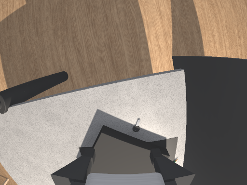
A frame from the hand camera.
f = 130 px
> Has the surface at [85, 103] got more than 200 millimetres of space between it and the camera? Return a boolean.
true
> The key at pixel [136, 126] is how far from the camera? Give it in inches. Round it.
around 16 inches
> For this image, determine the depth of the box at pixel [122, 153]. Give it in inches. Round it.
around 15 inches
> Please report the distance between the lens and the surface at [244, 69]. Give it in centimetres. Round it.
around 32 centimetres
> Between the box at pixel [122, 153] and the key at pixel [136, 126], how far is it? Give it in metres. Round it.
around 0.10 metres
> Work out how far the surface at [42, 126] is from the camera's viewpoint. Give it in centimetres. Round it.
around 39 centimetres
